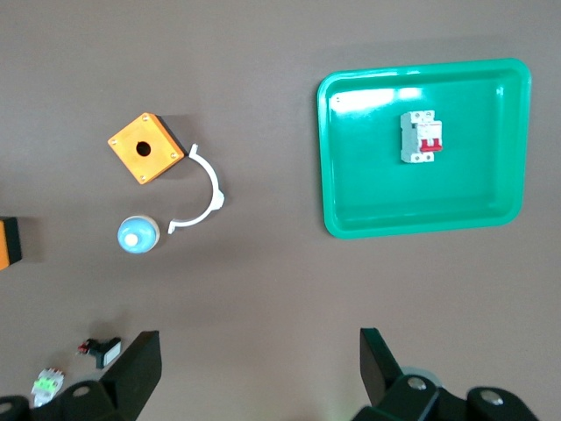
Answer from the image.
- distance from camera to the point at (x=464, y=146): 22.2 inches
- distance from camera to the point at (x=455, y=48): 20.9 inches
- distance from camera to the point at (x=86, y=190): 21.9 inches
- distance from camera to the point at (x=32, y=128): 21.0 inches
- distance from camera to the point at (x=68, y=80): 20.5 inches
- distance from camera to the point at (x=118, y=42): 20.2 inches
